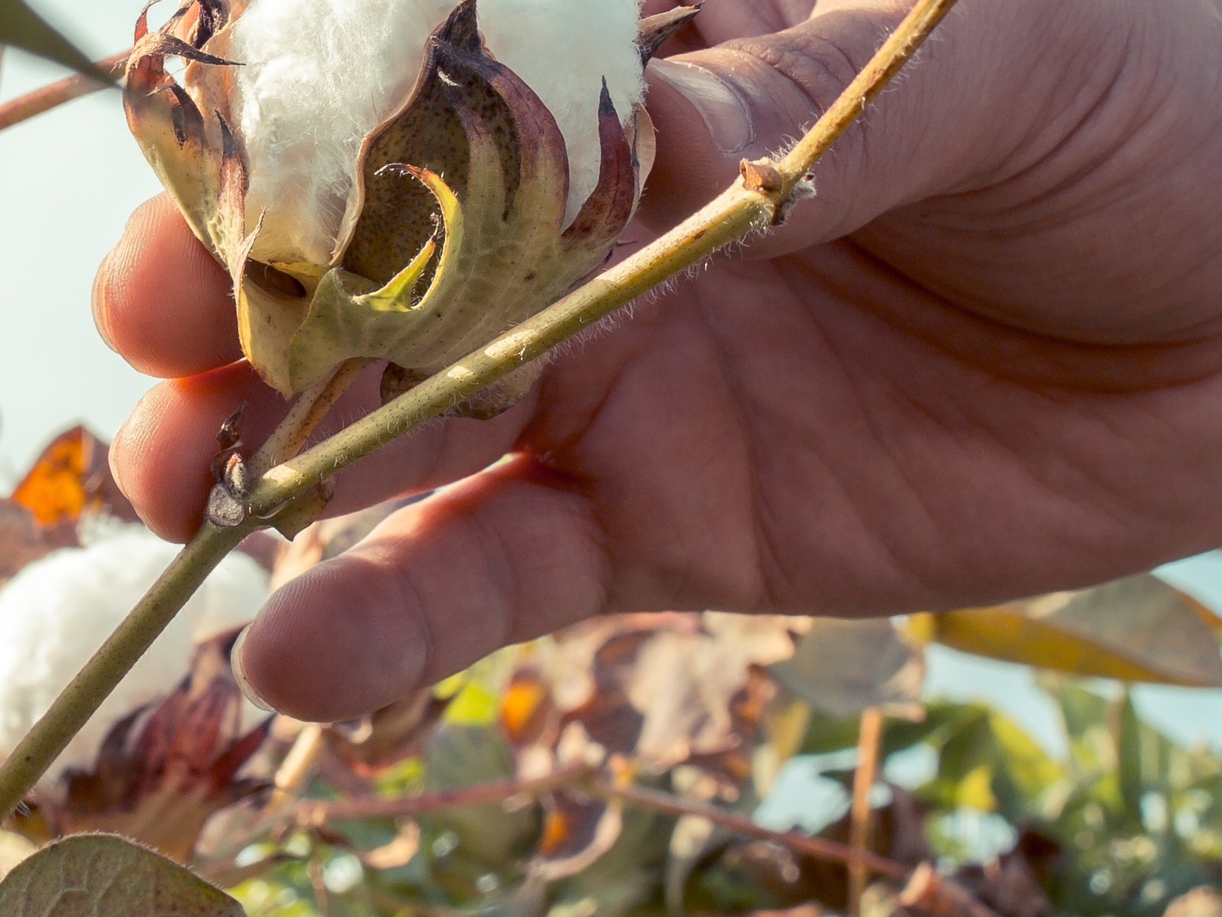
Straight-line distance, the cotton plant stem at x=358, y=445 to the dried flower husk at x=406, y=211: 28 millimetres.
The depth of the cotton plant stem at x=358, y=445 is 294 millimetres.
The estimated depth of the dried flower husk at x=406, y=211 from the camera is 312 millimetres.
